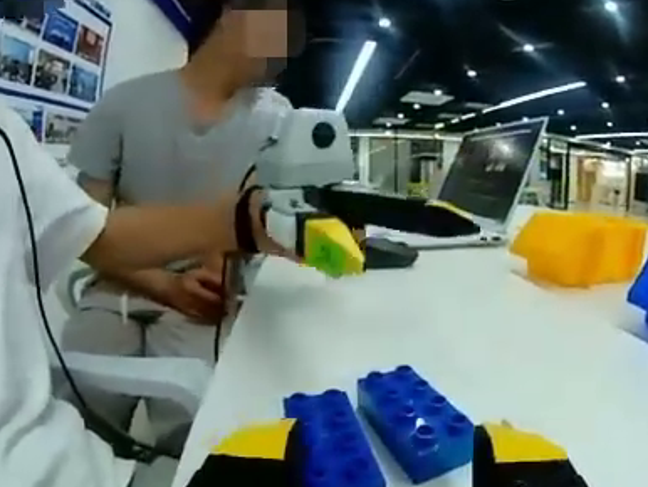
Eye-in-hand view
**Of pixel column 606, row 42 and pixel column 549, row 187, which has the smaller depth?**
Pixel column 606, row 42

**what's the real distance pixel column 606, row 247 to pixel column 588, row 323**
About 14 cm

**camera to pixel column 341, row 314 distance pls**
About 31 cm

**Distance from camera: which is greater, pixel column 474, row 62 or pixel column 606, row 247?**
Pixel column 474, row 62

**Please tell me the depth of pixel column 445, row 39 as seen from the camera.**
About 355 cm

**How far does the camera sit from pixel column 588, row 323?**
About 24 cm

